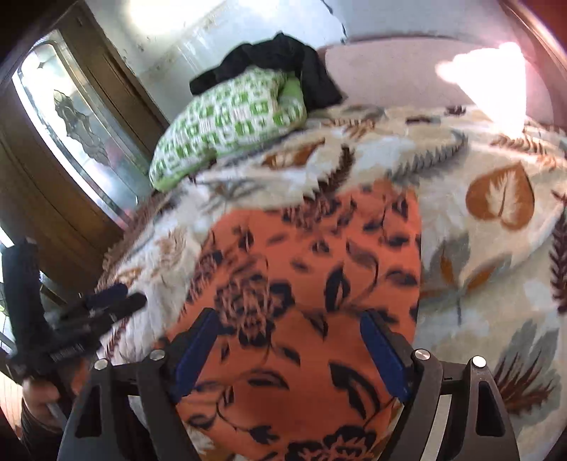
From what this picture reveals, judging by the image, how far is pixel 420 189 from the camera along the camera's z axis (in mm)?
241

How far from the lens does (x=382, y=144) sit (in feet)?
1.054

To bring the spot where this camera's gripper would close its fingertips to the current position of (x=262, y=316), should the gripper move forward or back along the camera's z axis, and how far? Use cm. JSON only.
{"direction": "forward", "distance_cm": 3.9}

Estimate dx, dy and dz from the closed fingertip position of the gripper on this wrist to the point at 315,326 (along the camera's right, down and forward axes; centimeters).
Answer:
(1.9, 1.8, 1.8)

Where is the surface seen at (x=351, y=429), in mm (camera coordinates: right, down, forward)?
(39, 109, 94)

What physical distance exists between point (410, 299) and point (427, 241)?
9.7 cm

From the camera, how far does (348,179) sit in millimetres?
304

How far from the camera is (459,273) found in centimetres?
15.7

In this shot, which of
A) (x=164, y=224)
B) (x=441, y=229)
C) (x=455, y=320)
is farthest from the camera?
(x=164, y=224)

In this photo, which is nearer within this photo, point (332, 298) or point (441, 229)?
point (332, 298)

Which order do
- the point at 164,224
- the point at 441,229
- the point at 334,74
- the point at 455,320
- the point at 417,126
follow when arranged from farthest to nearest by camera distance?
the point at 164,224 > the point at 334,74 > the point at 417,126 > the point at 441,229 > the point at 455,320

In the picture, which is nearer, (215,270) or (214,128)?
(215,270)

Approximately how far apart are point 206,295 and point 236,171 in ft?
1.016

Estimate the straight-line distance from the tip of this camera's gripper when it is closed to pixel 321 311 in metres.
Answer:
0.034

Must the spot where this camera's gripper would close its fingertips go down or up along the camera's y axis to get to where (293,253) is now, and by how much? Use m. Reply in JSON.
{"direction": "up", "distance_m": 0.033}

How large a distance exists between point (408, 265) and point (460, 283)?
0.069m

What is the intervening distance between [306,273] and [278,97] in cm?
45.2

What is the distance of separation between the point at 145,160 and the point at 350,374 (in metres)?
1.215

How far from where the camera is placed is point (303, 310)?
0.520 ft

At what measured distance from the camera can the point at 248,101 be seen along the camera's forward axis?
388 millimetres

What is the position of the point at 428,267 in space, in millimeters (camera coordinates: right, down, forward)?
(136, 17, 177)

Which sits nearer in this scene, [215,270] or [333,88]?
[215,270]

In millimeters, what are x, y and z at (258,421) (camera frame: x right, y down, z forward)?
(-20, 118, 115)

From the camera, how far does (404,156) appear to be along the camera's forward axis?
284 millimetres

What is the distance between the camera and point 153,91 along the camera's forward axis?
0.775 metres

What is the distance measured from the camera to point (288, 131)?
42.6cm

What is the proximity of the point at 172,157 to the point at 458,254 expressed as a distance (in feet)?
2.074
